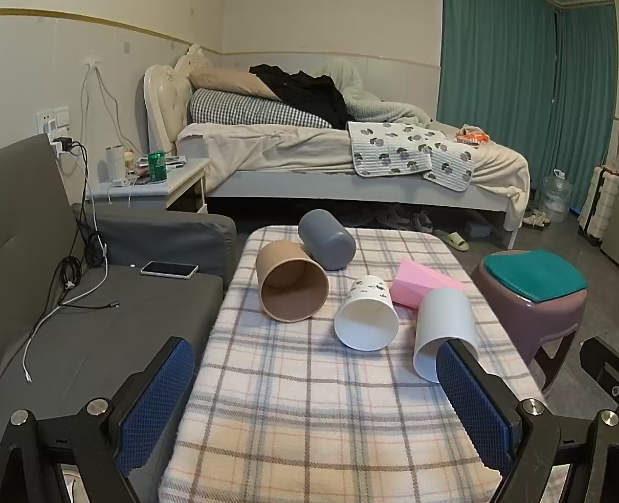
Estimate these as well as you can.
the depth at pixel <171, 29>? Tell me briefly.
1.43 m, roughly.
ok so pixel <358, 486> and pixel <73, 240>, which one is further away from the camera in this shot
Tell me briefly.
The more distant is pixel <73, 240>.
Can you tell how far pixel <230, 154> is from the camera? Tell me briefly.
About 1.47 m from the camera.
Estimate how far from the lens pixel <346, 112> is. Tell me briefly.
1.73 m.
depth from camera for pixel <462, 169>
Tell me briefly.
Estimated at 1.46 m.
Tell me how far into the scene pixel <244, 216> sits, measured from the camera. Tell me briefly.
That's 1.77 m.
